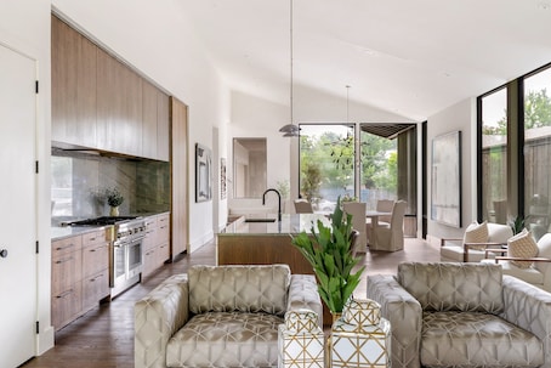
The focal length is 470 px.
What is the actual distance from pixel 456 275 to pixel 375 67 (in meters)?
5.19

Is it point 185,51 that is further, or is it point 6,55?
point 185,51

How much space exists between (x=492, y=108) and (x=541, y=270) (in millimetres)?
3530

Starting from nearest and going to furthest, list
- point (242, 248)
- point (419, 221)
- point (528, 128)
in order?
point (242, 248) → point (528, 128) → point (419, 221)

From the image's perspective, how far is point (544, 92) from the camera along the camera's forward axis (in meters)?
5.47

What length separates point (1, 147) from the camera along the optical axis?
3052 millimetres

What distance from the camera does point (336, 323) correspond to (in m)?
1.68

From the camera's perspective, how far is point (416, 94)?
337 inches

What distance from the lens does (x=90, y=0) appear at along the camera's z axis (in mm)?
4384

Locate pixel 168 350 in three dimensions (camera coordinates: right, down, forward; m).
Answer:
(-0.54, 0.85, 2.41)

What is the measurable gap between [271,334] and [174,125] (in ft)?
18.1

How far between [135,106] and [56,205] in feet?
5.34

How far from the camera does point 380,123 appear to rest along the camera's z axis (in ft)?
37.8

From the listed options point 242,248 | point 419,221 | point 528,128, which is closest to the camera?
point 242,248

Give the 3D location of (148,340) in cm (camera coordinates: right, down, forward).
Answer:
(-64, 80, 241)

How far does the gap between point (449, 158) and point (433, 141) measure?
1.16m

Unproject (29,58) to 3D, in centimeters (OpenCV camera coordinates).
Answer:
(-174, -89, 339)

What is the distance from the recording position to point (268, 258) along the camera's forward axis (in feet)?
13.5

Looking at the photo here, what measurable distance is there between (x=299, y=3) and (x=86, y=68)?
250 centimetres

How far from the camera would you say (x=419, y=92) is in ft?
27.6

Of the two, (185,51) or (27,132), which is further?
(185,51)

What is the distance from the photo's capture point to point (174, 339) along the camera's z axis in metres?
2.45

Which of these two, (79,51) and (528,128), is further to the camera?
(528,128)
